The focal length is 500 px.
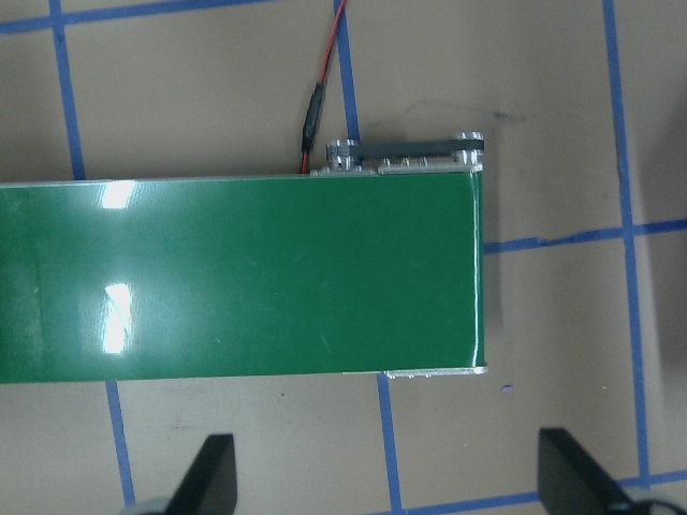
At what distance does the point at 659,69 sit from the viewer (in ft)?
1.457

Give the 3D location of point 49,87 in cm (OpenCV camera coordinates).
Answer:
(-26.1, -14.5, 42.9)

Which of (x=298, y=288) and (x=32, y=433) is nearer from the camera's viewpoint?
(x=298, y=288)

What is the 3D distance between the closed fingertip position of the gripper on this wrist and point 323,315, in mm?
228

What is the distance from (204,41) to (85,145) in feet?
0.454

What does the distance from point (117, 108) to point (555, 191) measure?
39.6 centimetres

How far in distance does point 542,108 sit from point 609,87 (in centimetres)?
6.3

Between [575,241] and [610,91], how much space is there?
0.452ft

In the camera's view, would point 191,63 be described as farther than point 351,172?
Yes

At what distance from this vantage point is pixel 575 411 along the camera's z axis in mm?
470

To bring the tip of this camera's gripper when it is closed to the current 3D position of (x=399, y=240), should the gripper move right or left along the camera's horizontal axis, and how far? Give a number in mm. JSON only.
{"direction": "right", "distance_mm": 28}

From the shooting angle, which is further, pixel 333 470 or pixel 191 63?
pixel 333 470

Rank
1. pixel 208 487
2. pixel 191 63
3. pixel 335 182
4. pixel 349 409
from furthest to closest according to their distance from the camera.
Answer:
pixel 349 409 > pixel 191 63 > pixel 335 182 > pixel 208 487

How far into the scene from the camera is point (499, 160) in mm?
447

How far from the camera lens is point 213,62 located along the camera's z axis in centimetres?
43.1

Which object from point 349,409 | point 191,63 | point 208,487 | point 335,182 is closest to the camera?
point 208,487

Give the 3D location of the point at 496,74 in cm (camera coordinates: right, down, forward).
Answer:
(13.0, -16.0, 44.0)

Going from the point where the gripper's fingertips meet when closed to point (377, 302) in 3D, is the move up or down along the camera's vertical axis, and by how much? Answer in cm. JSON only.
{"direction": "up", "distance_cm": 2.3}

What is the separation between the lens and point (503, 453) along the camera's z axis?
0.471 m

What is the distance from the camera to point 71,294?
1.255ft

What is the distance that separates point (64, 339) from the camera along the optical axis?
15.16 inches

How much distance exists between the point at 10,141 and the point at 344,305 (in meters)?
0.327

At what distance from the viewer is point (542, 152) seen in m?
0.448

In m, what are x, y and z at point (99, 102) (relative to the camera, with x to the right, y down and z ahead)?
(-0.218, -0.132, 0.431)

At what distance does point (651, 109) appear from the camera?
1.466ft

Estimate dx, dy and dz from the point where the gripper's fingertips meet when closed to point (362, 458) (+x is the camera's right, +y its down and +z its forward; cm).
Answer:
(0.1, 13.3, 30.8)

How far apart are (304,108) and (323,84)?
0.088 feet
